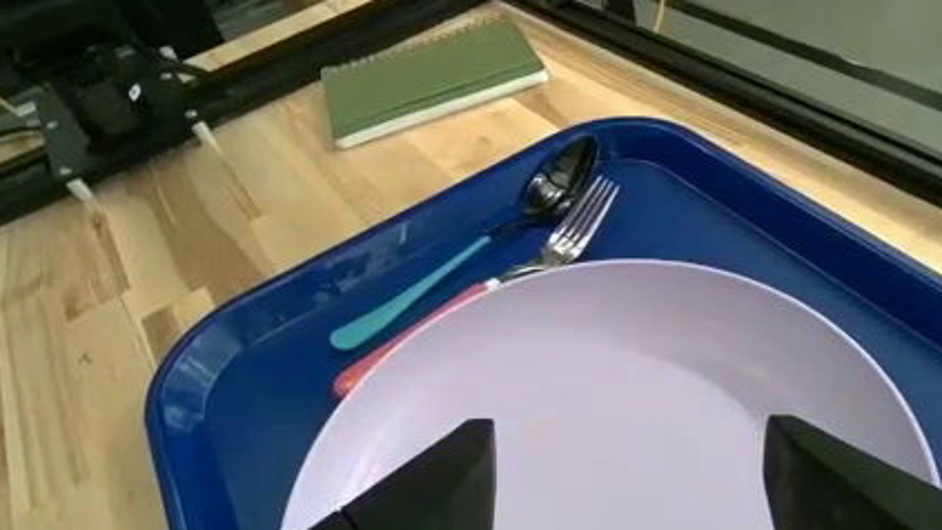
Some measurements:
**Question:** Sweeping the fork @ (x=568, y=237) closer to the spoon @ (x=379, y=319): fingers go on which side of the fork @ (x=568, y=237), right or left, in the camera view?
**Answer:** right

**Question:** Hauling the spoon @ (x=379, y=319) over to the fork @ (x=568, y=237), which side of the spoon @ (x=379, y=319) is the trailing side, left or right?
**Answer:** left

